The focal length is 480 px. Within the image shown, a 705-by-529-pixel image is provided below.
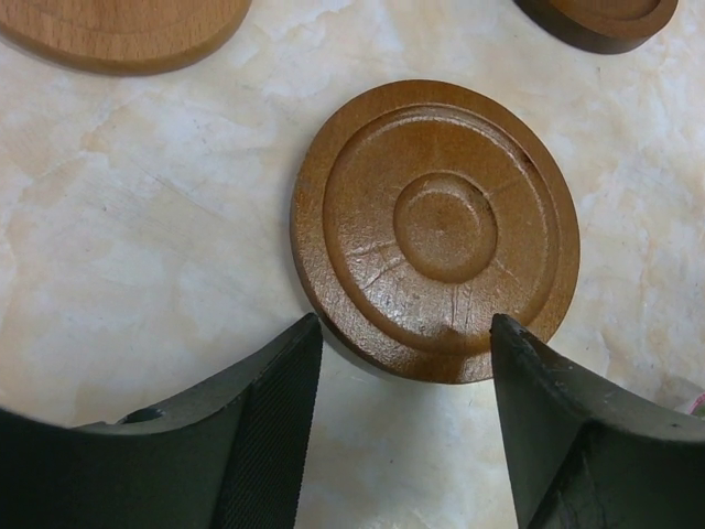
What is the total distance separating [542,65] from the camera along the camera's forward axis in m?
0.20

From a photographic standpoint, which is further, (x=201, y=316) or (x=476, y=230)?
(x=476, y=230)

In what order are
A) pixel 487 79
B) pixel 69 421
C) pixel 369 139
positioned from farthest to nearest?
pixel 487 79 → pixel 369 139 → pixel 69 421

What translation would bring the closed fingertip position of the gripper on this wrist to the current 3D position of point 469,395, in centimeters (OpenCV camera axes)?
(2.5, 2.7, 1.7)

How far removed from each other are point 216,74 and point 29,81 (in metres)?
0.05

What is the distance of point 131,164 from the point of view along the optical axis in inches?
6.07

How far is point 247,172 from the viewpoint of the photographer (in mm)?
162

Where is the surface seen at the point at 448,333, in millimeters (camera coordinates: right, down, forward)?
(33, 23, 160)

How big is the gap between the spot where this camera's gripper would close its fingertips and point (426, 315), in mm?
14

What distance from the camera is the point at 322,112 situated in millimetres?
173

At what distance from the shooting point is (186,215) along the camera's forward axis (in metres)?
0.15

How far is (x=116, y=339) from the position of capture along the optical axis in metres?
0.14

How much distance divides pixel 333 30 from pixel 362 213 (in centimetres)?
7.5

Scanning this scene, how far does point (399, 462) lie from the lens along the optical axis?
15.5 centimetres

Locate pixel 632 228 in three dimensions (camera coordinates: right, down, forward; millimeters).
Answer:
(125, -16, 198)

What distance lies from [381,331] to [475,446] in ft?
0.18

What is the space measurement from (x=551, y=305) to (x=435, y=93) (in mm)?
91

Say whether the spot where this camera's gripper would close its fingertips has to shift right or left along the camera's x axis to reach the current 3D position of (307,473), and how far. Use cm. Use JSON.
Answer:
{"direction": "left", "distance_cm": 3.0}

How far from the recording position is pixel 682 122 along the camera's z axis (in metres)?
0.22

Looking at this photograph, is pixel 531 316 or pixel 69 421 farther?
pixel 531 316

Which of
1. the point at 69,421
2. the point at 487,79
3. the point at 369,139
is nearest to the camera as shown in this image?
the point at 69,421

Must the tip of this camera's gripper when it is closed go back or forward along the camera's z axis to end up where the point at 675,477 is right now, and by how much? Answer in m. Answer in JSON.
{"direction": "back", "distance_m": 0.101}

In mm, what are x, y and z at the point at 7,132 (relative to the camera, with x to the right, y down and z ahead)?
(-99, -38, 148)

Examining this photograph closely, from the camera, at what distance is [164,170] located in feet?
0.51

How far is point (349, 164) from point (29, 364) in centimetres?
10.8

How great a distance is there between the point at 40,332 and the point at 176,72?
0.09 m
